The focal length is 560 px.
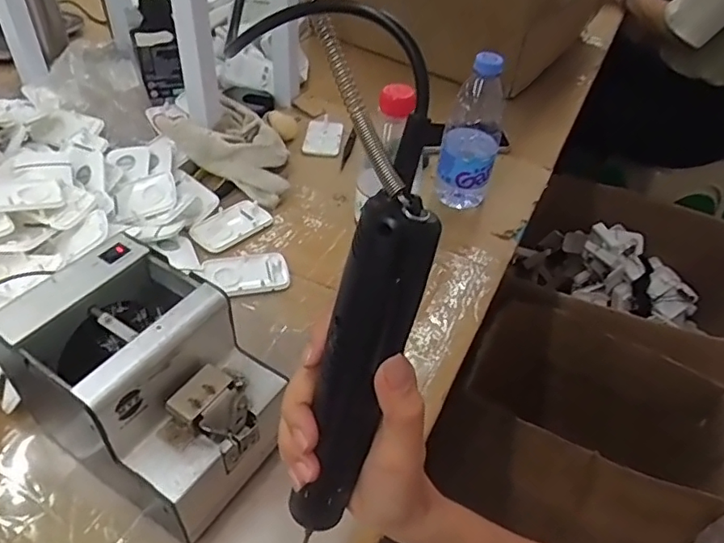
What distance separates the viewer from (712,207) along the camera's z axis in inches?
66.87

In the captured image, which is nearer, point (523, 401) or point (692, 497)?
point (692, 497)

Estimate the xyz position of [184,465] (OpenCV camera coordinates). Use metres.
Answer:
(-0.125, 0.136, 0.398)

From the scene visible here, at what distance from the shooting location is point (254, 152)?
736mm

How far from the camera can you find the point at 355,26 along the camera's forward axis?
113.1 centimetres

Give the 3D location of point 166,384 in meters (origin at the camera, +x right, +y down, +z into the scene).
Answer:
(-0.142, 0.082, 0.410)

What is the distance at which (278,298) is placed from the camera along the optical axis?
0.641 metres

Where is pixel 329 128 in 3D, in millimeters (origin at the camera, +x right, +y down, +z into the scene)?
(-52, -226, 896)

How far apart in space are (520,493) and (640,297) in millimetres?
743

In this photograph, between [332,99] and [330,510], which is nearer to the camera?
[330,510]

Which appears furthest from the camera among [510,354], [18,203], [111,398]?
[510,354]

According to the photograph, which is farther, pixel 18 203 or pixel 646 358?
pixel 646 358

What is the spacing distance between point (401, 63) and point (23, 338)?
35.69 inches

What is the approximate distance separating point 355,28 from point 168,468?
0.977 metres

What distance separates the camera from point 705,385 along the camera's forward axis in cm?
107.9

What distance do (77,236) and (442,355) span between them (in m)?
0.400

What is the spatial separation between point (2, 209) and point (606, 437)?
1.262 m

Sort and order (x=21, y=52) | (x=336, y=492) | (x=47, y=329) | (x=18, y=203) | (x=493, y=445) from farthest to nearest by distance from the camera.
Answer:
1. (x=493, y=445)
2. (x=21, y=52)
3. (x=18, y=203)
4. (x=47, y=329)
5. (x=336, y=492)

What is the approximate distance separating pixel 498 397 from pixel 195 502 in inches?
41.64

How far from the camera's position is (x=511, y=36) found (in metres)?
0.953

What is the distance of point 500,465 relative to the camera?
3.360 ft

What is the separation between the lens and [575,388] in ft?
4.186

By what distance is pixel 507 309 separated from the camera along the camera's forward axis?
121.1 centimetres
